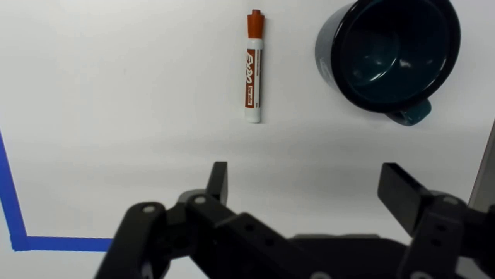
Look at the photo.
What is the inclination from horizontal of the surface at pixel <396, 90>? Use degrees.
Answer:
around 84°
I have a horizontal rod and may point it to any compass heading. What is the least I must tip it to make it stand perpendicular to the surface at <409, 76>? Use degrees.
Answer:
around 4°
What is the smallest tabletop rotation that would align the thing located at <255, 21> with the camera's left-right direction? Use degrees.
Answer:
around 89°
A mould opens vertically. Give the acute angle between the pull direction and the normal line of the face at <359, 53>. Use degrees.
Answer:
around 5°
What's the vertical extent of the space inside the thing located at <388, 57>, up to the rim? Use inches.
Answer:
around 3.1 inches
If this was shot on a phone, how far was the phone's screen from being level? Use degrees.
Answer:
around 19°
